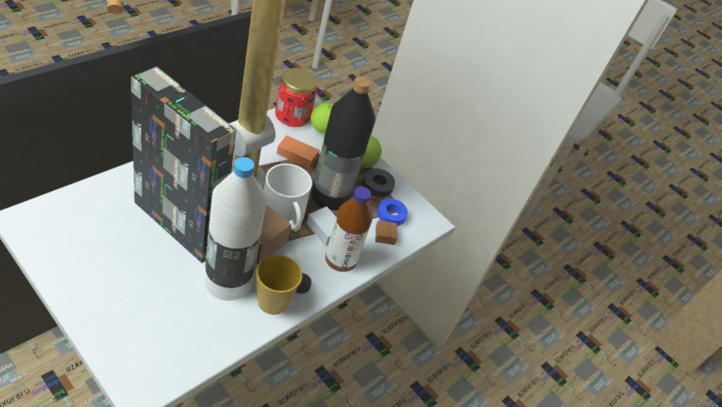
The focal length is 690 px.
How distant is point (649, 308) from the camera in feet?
8.48

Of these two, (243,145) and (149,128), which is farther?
(243,145)

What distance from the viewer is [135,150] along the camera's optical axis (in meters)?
1.25

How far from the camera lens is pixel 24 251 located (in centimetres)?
123.1

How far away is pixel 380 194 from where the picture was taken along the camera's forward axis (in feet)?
4.96

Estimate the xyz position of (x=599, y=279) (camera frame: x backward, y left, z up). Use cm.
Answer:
(-263.0, -91.5, -29.1)

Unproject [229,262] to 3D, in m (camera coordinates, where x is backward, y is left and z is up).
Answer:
(-1.173, 0.225, -0.102)

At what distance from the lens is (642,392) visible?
2.32 metres

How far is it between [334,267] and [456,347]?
1.05 metres

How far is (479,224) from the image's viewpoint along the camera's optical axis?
1.90 meters

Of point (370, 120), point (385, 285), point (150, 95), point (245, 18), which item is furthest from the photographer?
point (385, 285)

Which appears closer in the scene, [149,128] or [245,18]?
[149,128]

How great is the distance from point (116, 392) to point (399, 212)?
26.59 inches

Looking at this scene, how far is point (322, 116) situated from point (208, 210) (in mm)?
468

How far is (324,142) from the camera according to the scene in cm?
135.9

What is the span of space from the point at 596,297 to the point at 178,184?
1850 mm

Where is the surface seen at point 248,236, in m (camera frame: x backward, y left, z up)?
(-1.132, 0.186, -0.054)

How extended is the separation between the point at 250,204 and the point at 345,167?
1.057 ft

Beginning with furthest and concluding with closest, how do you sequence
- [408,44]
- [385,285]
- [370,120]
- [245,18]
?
[385,285] > [408,44] > [245,18] > [370,120]

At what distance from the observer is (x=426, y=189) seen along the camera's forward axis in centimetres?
200.1

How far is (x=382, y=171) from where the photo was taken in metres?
1.55

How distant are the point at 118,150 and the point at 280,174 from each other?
53.3 cm

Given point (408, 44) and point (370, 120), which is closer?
point (370, 120)
